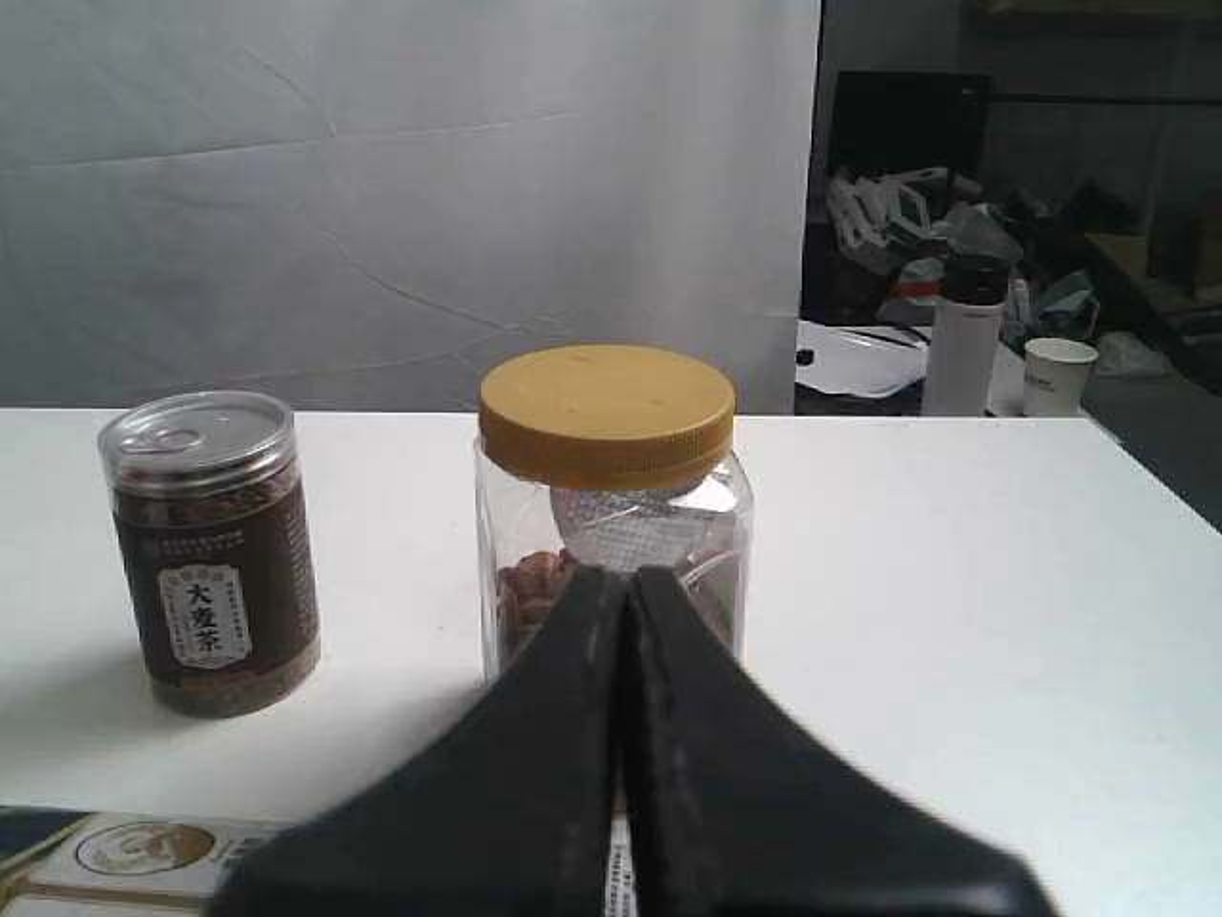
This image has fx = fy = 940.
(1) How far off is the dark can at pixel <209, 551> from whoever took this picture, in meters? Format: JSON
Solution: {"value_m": 0.387}
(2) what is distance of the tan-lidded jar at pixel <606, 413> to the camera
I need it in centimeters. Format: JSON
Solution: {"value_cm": 32.6}
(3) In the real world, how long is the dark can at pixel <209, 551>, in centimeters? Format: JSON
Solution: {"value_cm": 14.4}
